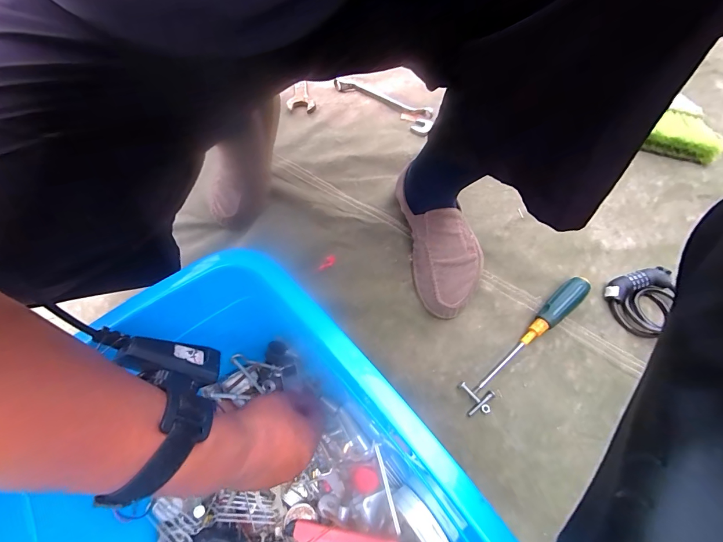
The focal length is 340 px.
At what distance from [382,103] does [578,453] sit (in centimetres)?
66.2

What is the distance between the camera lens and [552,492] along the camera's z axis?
38.9 centimetres

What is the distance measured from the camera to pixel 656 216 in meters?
0.551

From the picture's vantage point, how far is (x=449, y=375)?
44.0 cm

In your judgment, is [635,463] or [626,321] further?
[626,321]

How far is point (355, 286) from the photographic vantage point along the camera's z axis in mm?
501

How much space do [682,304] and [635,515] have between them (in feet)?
0.351

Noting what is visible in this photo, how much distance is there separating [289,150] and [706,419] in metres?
0.636

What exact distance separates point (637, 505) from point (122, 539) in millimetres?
438

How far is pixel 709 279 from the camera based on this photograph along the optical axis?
0.169 meters

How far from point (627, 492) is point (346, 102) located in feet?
2.395

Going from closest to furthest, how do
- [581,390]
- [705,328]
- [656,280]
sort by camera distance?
[705,328]
[581,390]
[656,280]

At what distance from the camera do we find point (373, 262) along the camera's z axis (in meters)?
0.526

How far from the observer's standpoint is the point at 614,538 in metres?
0.114

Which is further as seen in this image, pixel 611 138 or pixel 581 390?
pixel 581 390

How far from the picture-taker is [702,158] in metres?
0.597

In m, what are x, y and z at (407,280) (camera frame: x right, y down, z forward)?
(0.068, 0.014, 0.511)

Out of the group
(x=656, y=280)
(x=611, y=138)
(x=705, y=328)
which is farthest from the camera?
(x=656, y=280)

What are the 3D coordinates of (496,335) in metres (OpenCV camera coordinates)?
(0.185, 0.088, 0.467)

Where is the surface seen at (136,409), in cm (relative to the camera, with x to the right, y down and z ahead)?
(-13.6, 8.4, 20.5)

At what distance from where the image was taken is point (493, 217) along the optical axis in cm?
56.2

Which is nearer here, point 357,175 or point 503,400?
point 503,400

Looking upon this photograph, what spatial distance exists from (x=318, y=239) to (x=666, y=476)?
47.4cm
